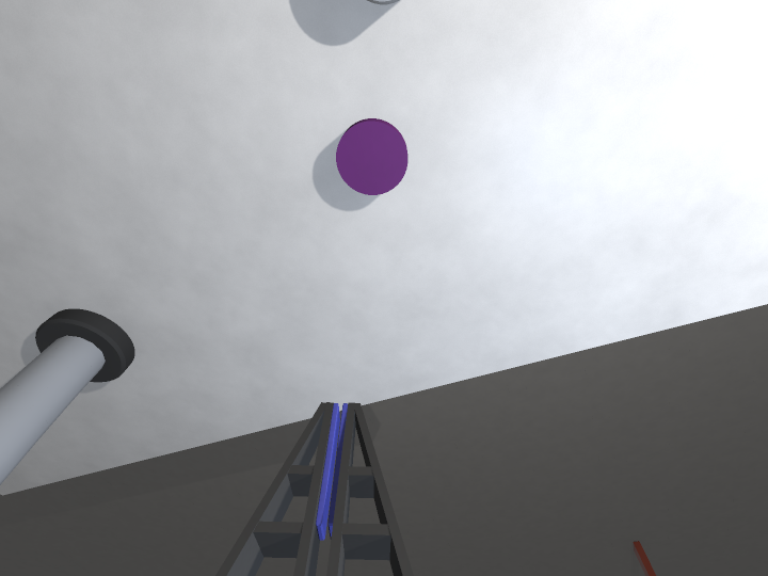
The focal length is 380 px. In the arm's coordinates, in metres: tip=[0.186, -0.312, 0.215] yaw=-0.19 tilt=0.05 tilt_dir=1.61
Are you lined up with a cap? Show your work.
Cap: at (371, 157)
Going straight down, the gripper lands at: (379, 160)
Gap right in the image ≈ -0.005 m
Gap up in the image ≈ 0.002 m
Image right, in the arm's axes = (cos(yaw), sin(yaw)) = (cos(-0.19), sin(-0.19)) = (0.982, -0.189)
Image up, in the arm's axes = (-sin(yaw), cos(yaw)) = (0.189, 0.982)
Move = gap right × image right + gap up × image up = -0.005 × (0.982, -0.189) + 0.002 × (0.189, 0.982) = (-0.005, 0.003) m
Target = tip + move = (0.186, -0.312) + (-0.005, 0.003) = (0.181, -0.309) m
Distance to move = √((-0.005)² + 0.003²) = 0.006 m
Lined up (within 0.02 m)? 0.006 < 0.02, so yes
